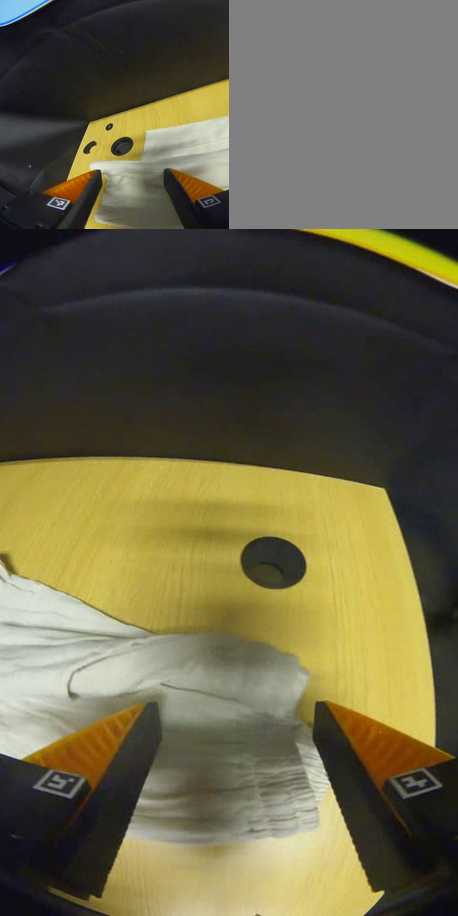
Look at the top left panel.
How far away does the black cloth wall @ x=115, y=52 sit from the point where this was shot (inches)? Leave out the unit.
8.6
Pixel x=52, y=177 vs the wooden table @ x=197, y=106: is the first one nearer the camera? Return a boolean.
False
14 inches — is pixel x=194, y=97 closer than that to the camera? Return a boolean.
True
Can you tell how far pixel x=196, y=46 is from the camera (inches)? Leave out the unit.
7.3
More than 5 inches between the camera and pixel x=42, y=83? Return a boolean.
True
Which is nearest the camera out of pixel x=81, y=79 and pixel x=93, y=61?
pixel x=93, y=61
